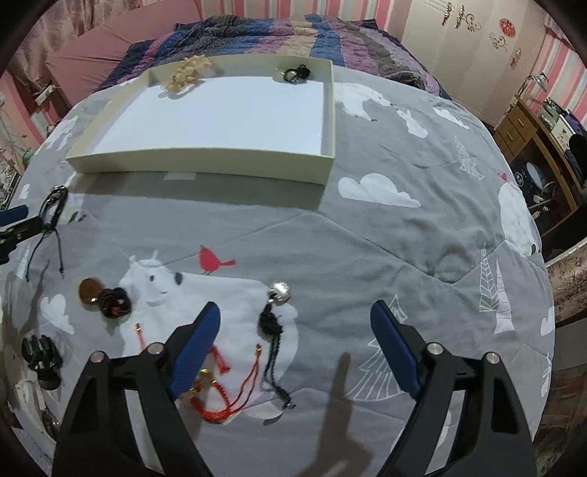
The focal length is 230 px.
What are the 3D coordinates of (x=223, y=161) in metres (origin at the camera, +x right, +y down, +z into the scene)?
(-0.059, -0.066, 0.174)

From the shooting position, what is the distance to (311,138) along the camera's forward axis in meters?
0.216

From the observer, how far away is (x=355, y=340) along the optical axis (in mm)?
140

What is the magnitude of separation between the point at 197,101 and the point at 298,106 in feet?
0.460

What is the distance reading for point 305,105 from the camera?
0.245m

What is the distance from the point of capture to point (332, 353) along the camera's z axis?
0.136 m

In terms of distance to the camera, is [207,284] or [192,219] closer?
[207,284]

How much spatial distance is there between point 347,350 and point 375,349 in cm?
2.1

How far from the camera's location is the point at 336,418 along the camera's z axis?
0.116m

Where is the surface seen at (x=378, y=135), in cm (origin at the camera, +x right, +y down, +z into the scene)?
(9.6, -12.1, 22.6)

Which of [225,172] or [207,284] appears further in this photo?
[225,172]

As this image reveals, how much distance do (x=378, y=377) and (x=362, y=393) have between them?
0.053 feet

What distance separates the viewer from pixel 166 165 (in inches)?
7.12

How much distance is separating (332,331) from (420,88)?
43.46 inches

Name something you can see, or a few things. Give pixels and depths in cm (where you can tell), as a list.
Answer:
- black hair clip [40, 358]
- dark knot [104, 295]: 11.9 cm
- silver bell [273, 323]: 13.8 cm

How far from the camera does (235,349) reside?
13.4 cm

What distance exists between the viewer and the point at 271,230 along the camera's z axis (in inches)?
6.73

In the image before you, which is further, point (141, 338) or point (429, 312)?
point (429, 312)
